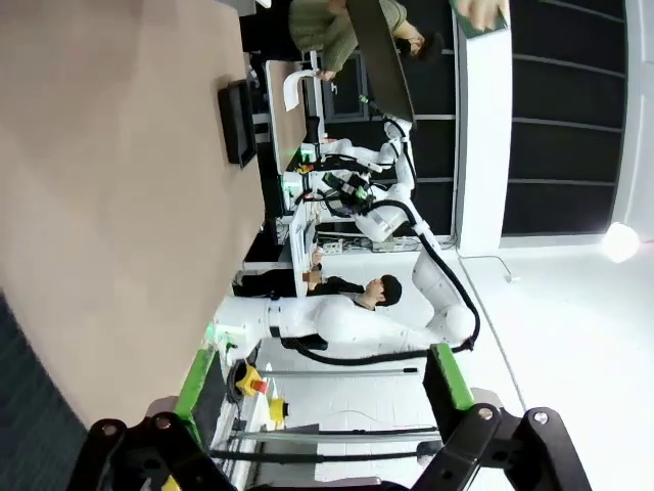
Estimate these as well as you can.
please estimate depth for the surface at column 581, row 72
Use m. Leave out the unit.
3.691
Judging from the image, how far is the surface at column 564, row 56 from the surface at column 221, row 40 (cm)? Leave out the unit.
490.8
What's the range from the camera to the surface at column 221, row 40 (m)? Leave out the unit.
0.686
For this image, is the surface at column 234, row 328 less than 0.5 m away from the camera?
No.
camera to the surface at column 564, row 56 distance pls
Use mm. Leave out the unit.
3634
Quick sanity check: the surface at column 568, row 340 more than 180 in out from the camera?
No.
